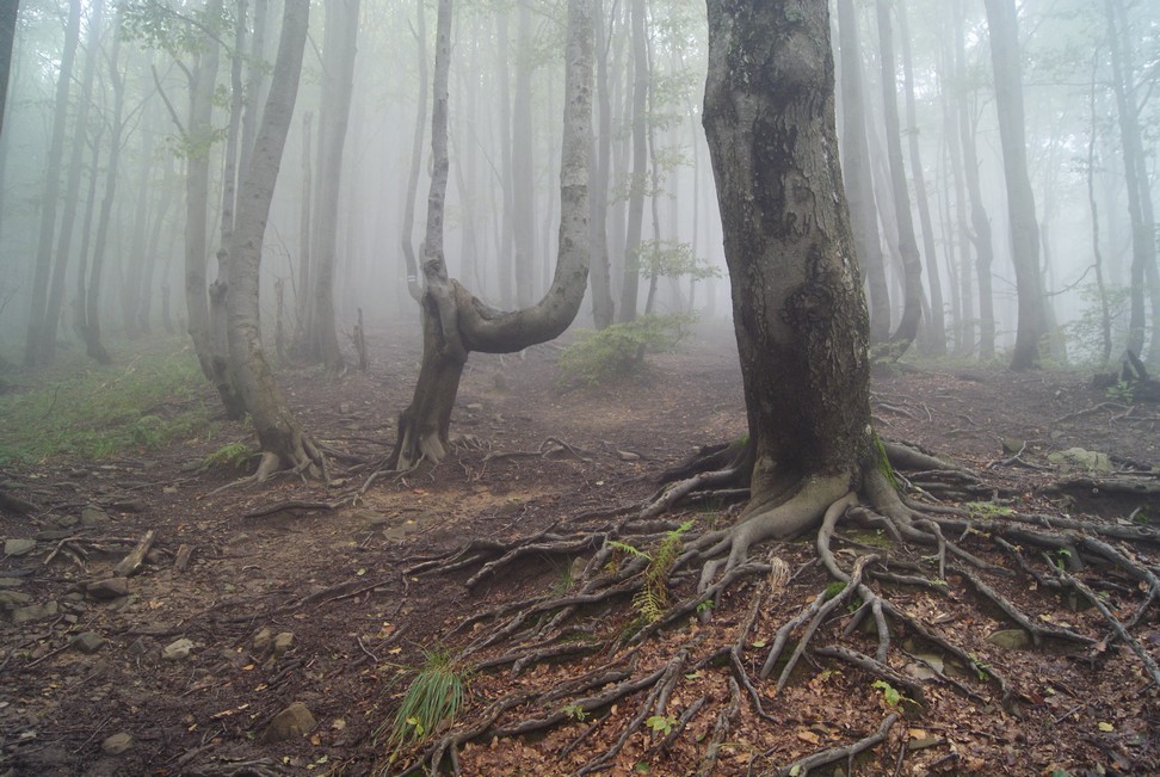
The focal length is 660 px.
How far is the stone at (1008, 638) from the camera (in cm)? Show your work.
Opposite edges: (986, 639), (1029, 639)
Physical size ~ 21.2 cm
Size in the image = 1029 - 986 = 43 px
Depth = focal length * physical size / size in the image = 660 * 21.2 / 43 = 325.4 cm
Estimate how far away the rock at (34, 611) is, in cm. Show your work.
Opposite edges: (11, 617), (58, 608)
Physical size ~ 36.4 cm
Size in the image = sqrt((58 - 11)**2 + (617 - 608)**2) = 48 px
Depth = focal length * physical size / size in the image = 660 * 36.4 / 48 = 500.5 cm
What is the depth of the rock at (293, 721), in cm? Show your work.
Opposite edges: (264, 739), (309, 708)
Physical size ~ 31.1 cm
Size in the image = sqrt((309 - 264)**2 + (739 - 708)**2) = 55 px
Depth = focal length * physical size / size in the image = 660 * 31.1 / 55 = 373.2 cm
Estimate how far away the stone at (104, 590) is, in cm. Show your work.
Opposite edges: (86, 593), (129, 586)
Physical size ~ 35.7 cm
Size in the image = sqrt((129 - 86)**2 + (593 - 586)**2) = 44 px
Depth = focal length * physical size / size in the image = 660 * 35.7 / 44 = 535.5 cm
